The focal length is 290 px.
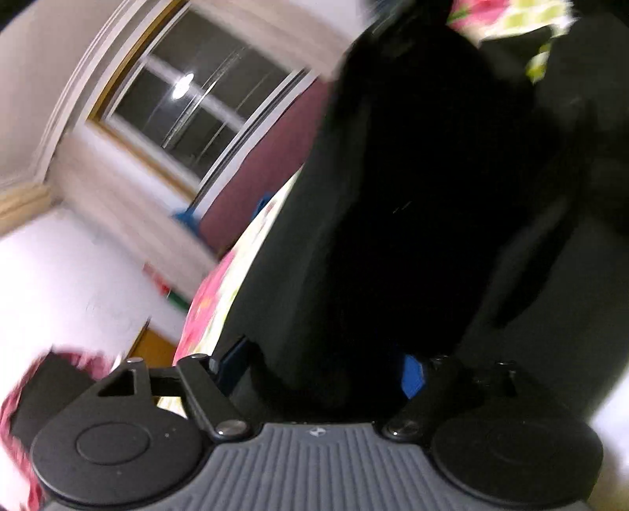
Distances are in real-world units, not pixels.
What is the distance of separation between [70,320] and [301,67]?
239.4 centimetres

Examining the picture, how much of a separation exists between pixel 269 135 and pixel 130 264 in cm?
158.3

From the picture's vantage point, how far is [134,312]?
1902 millimetres

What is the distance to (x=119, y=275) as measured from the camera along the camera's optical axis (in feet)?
6.59

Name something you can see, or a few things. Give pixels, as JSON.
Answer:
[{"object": "sheet", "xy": [220, 299]}, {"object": "pants", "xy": [393, 216]}]

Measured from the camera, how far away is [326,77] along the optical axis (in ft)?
5.71

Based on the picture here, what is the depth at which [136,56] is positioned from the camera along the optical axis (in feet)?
5.41

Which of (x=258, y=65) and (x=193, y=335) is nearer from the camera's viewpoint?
(x=193, y=335)

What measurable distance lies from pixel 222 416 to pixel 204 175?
2575 millimetres

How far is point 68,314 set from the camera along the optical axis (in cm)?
140.4

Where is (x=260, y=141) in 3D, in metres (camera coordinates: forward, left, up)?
(1.979, 0.402, 0.959)

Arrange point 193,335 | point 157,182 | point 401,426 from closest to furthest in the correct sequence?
point 401,426, point 193,335, point 157,182

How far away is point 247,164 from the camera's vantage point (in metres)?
2.03

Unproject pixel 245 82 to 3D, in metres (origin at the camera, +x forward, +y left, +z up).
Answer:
(1.991, 0.568, 1.551)

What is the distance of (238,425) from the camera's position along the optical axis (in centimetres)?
6.1

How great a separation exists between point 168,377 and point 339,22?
254.1 centimetres

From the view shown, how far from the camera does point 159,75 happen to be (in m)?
1.86

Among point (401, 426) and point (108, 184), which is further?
point (108, 184)
